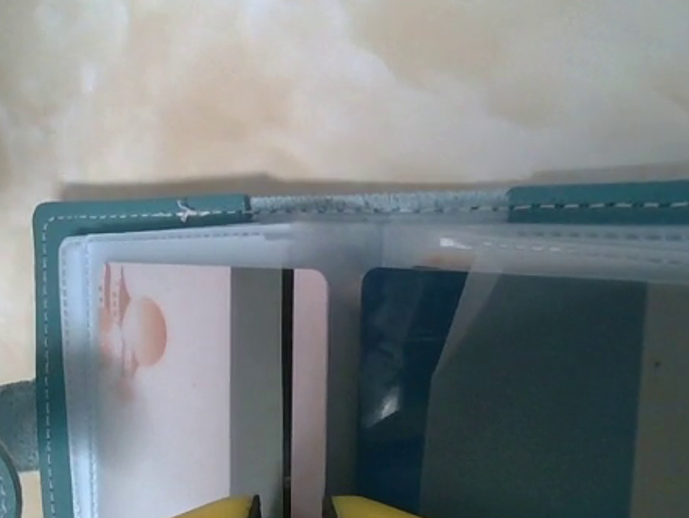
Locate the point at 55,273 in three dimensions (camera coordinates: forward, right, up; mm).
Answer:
(126, -62, -3)

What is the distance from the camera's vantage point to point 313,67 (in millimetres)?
105

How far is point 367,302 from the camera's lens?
0.09 meters

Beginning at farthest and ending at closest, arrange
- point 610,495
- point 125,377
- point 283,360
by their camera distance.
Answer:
point 125,377 > point 283,360 > point 610,495

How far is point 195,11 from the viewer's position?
0.12m

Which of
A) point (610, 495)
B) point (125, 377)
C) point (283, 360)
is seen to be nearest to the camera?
point (610, 495)

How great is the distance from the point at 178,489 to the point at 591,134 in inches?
3.56

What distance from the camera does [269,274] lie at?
0.10 m

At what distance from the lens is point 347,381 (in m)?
0.09

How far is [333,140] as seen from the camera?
0.338 feet

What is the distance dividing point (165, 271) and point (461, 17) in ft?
0.21

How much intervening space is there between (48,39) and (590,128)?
0.12 m

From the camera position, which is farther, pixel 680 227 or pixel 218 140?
pixel 218 140

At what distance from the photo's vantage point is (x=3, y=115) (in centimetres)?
14.5

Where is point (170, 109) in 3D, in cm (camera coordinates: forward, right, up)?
(12.0, -3.4, 2.9)

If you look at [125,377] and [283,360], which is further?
[125,377]

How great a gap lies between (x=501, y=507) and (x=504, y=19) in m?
0.07

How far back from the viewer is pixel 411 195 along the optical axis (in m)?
0.10

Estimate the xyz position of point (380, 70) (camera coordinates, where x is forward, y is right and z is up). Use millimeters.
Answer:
(99, 5, 30)

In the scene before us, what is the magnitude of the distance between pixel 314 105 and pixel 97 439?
81 millimetres

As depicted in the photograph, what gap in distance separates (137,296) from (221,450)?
0.03 meters

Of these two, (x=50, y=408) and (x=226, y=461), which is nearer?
(x=226, y=461)

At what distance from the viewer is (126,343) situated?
117 mm
